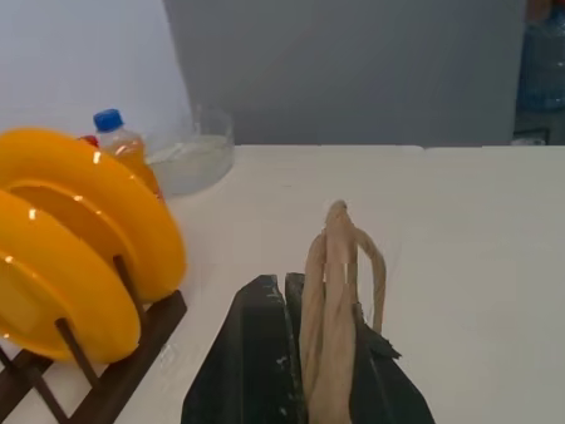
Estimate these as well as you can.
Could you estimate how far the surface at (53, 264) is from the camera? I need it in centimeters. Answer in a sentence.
In camera coordinates, the surface at (53, 264) has a depth of 28.9 cm.
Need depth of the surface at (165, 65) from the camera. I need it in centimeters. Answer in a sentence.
The surface at (165, 65) lies at roughly 80.6 cm from the camera.
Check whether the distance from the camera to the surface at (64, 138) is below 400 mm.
yes
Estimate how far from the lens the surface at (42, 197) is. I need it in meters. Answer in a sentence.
Seen from the camera, the surface at (42, 197) lies at a depth of 0.359 m.
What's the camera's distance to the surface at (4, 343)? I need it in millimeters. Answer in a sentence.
From the viewpoint of this photo, the surface at (4, 343) is 420 mm away.
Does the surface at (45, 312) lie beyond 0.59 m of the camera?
no
